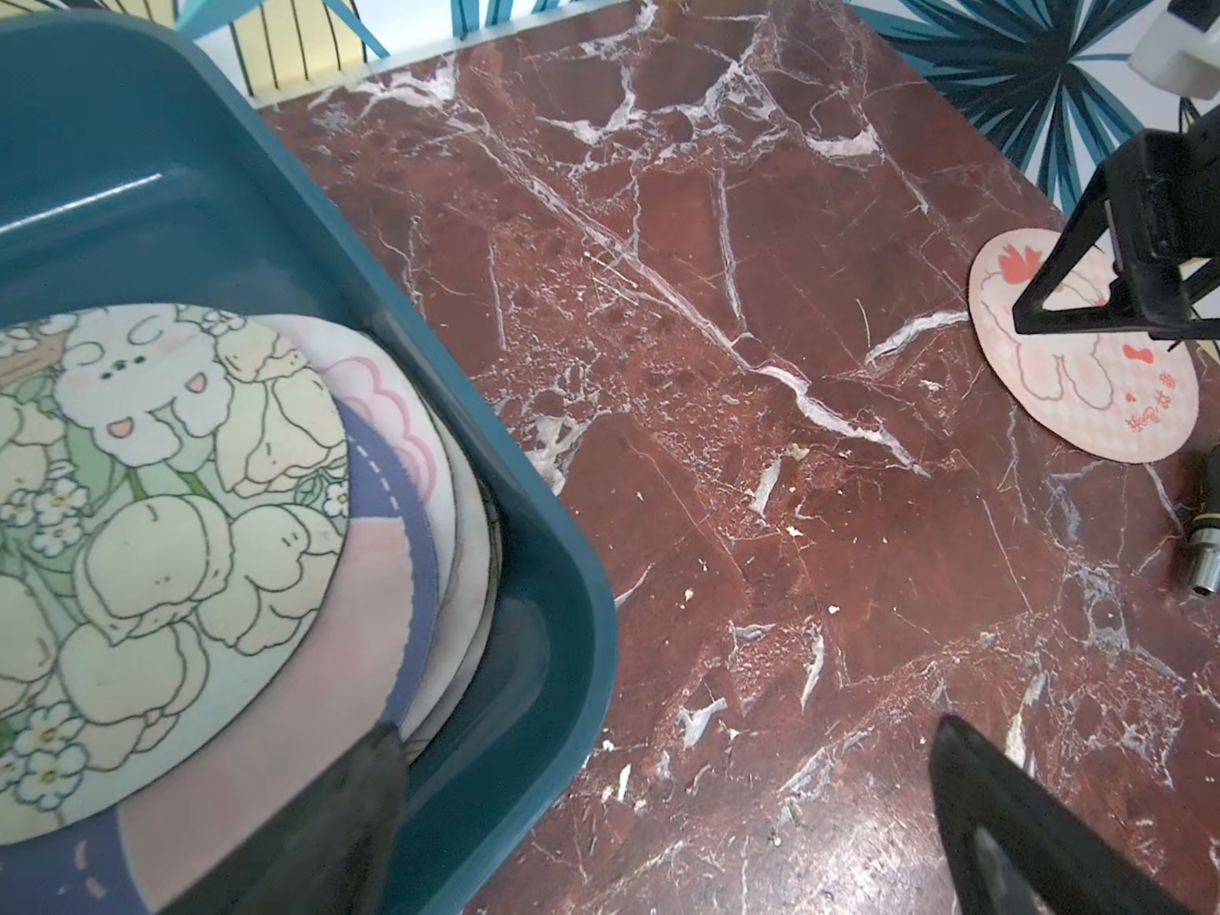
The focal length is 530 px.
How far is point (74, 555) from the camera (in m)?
0.181
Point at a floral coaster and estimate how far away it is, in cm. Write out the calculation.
Location: (129, 443)
Opposite edges: (129, 305), (129, 793)
Span in pixels = 793 - 305 = 488 px
True span: about 17.5 cm
Depth = focal length * true span / span in pixels = 530 * 17.5 / 488 = 19.0 cm
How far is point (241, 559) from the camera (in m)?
0.191
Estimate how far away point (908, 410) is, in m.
0.323
